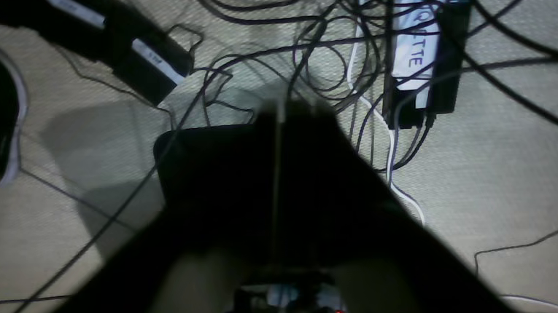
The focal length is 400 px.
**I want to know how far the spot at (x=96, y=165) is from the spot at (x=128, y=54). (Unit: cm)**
28.8

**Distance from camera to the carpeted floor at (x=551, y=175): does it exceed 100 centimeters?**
nope

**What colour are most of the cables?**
Black

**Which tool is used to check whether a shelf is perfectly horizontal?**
A spirit level

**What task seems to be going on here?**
Unclear, perhaps handling or sorting cables

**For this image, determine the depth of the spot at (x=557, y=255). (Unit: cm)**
83.5

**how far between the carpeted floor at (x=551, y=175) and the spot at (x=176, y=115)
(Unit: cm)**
71.9

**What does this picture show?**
A dim view looking down at tangled thin cables and dark objects on a greyish surface, with a large blurry dark shape in the middle.

